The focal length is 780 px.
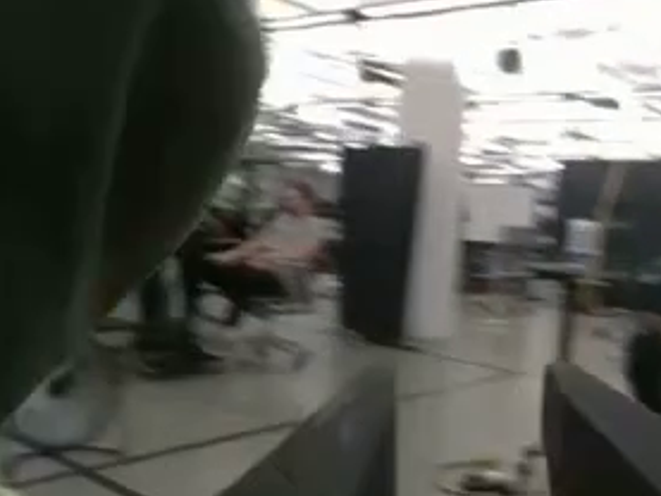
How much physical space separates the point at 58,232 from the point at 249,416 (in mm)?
4118

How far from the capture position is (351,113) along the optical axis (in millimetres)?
5516

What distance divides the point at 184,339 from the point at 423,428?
1.777 metres

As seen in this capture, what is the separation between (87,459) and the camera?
3462 mm

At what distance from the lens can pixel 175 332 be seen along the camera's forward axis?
5077 mm

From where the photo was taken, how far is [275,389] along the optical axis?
15.388 feet

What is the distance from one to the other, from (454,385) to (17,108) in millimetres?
4925

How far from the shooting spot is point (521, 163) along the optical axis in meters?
5.281

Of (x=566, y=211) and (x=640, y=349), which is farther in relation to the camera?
(x=566, y=211)

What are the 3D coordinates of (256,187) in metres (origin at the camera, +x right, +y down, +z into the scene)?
(-0.490, -0.414, 5.365)

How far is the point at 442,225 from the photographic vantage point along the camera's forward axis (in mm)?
5657

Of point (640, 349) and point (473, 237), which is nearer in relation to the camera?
point (640, 349)

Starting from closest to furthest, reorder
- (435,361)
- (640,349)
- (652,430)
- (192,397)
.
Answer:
(652,430) < (640,349) < (192,397) < (435,361)

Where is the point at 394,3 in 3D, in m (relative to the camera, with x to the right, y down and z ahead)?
(0.442, -1.636, 5.178)

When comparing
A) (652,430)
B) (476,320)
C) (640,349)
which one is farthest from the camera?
(476,320)

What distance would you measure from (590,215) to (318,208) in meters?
2.526

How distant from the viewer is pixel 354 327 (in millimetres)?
5717

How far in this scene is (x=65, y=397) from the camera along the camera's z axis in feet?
11.129

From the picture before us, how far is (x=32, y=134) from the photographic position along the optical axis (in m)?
0.121

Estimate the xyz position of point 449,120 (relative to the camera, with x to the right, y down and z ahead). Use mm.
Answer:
(871, -919, 5549)

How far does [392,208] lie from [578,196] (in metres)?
2.296

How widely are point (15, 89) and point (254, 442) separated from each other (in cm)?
383.3

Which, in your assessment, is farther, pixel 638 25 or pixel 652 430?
pixel 638 25
